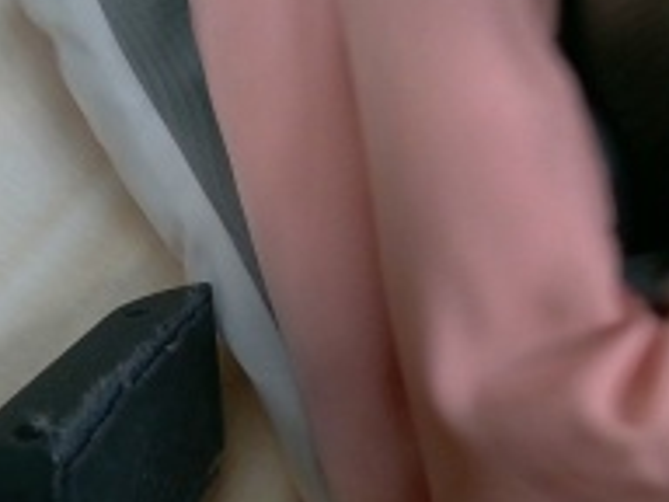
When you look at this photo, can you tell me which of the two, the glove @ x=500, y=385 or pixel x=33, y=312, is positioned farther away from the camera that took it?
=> Pixel x=33, y=312
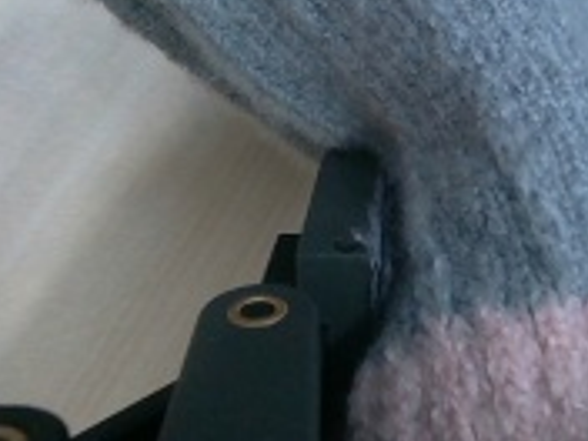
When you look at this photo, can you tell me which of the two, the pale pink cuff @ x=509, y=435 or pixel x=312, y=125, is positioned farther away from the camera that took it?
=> Pixel x=312, y=125
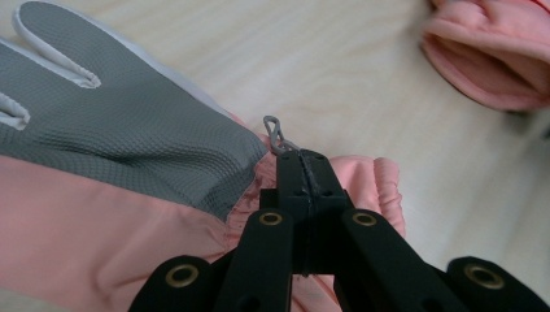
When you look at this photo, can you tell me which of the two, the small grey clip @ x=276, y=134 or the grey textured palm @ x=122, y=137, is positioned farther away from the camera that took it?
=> The small grey clip
